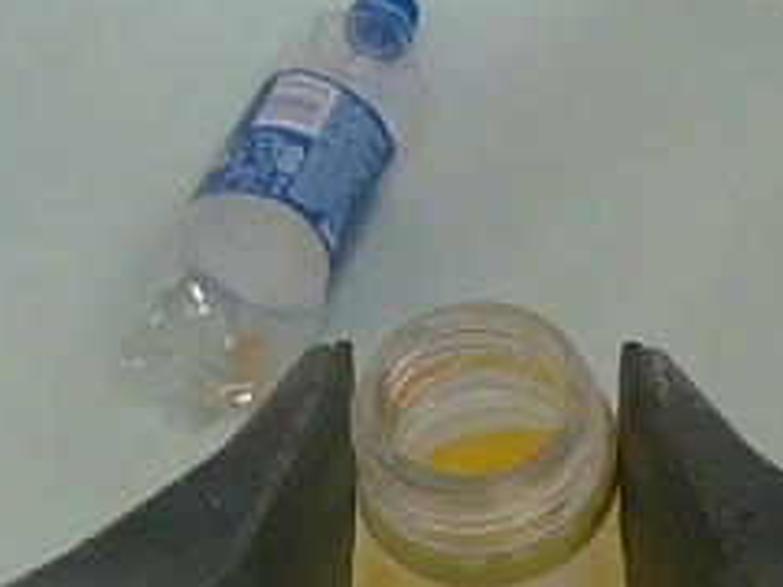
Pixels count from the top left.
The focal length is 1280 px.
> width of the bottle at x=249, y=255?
2.3 inches
